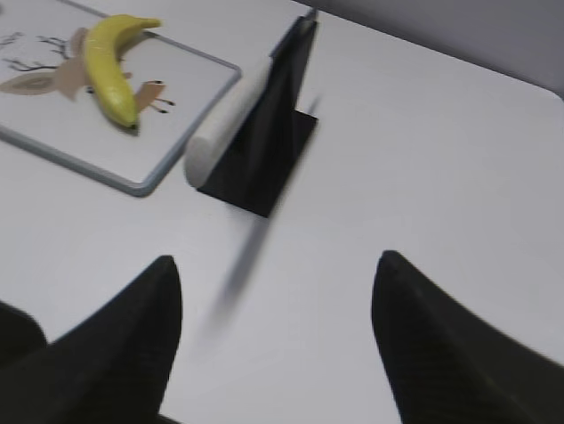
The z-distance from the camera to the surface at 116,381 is 76 mm.
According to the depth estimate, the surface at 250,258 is 392 mm from the camera.
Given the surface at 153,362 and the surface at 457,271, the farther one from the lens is the surface at 457,271.
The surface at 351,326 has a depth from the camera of 370 mm.
